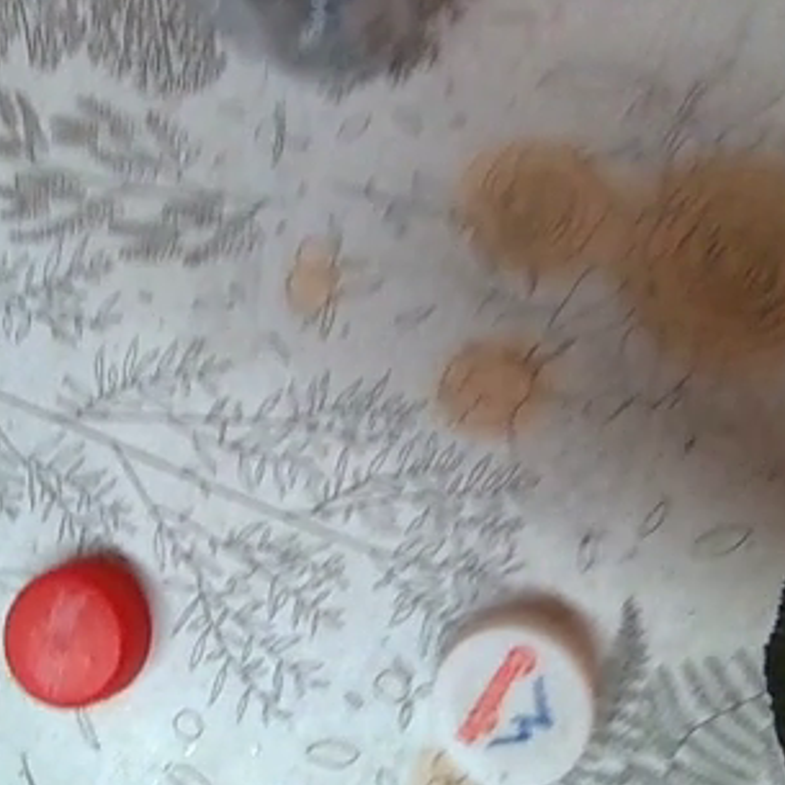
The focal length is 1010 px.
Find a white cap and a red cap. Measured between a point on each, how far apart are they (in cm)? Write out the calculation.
White cap: at (518, 678), depth ≈ 19.1 cm
Red cap: at (78, 626), depth ≈ 21.0 cm
Difference across the image ≈ 9.0 cm
Depth difference = 21.0 - 19.1 = 1.9 cm
Total distance = √(difference across the image² + depth difference²) = √(9.0² + 1.9²) = 9.2 cm
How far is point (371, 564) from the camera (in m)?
0.211
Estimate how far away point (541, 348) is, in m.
0.211
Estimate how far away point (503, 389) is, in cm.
21.1
